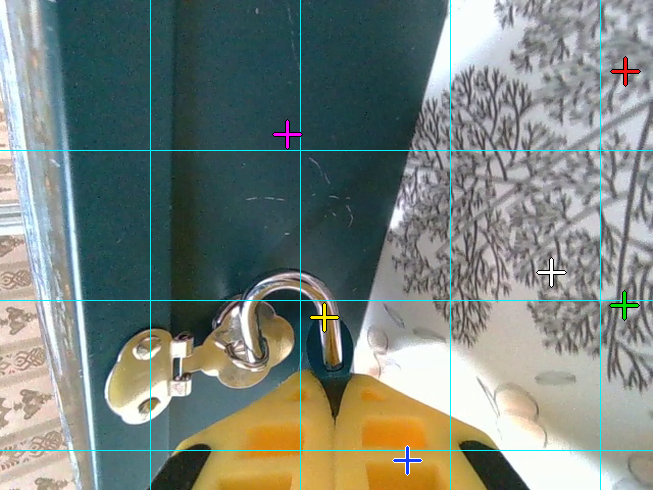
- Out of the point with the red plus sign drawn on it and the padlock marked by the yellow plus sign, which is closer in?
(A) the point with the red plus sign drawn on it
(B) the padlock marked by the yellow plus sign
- (A)
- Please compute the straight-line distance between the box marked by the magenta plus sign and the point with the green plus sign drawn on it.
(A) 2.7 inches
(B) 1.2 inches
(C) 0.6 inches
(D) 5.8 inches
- (A)
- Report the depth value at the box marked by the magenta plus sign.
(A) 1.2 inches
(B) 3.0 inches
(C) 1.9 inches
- (B)
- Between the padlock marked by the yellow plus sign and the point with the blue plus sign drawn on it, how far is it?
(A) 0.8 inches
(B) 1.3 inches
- (B)
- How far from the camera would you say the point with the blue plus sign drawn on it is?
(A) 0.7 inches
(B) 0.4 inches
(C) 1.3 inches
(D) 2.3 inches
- (D)
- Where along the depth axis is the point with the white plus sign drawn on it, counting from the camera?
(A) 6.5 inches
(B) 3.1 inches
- (B)
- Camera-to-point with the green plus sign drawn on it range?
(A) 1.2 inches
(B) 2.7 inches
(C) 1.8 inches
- (B)
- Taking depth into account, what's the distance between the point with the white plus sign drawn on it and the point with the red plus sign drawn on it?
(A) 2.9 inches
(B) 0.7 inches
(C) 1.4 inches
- (C)
